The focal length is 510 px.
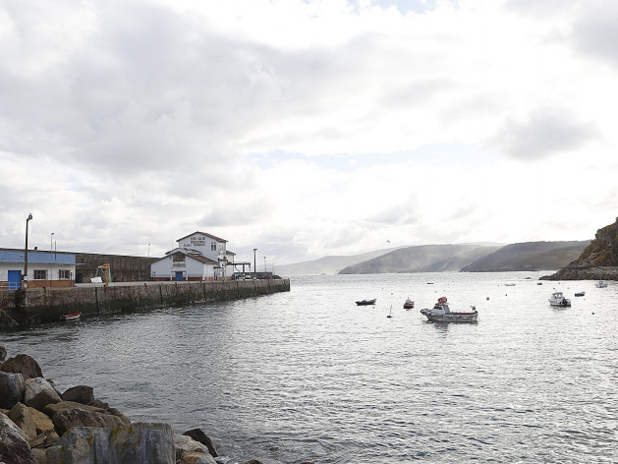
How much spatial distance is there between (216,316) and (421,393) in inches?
1694

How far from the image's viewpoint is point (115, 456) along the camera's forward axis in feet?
34.5

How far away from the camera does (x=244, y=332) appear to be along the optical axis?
45.3 metres

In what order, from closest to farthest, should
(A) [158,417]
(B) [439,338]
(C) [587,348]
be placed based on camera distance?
(A) [158,417]
(C) [587,348]
(B) [439,338]

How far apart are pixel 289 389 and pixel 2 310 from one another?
3676 cm

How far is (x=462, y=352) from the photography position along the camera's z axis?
33398 millimetres

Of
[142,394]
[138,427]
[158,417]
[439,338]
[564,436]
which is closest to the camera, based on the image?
[138,427]

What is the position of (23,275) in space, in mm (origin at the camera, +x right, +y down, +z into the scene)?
(-31129, 4791, 56901)

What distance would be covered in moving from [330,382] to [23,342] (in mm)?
26845

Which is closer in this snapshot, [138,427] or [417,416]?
[138,427]

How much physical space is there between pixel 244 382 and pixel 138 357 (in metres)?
10.3

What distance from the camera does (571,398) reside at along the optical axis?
20.8 meters

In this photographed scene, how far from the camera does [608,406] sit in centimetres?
1942

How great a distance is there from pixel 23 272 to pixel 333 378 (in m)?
45.5

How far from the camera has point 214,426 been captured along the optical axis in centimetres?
1828

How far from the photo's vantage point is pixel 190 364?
3013cm

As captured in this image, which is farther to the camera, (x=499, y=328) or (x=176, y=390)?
(x=499, y=328)

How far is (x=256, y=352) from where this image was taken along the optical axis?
34391 millimetres

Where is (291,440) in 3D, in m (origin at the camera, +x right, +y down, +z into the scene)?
(-0.55, 6.74, 16.58)

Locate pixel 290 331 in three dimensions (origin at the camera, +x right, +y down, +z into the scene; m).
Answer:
(-1.65, 9.11, 46.60)

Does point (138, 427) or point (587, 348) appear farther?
point (587, 348)

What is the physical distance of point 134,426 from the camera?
35.9ft

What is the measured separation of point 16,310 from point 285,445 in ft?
141
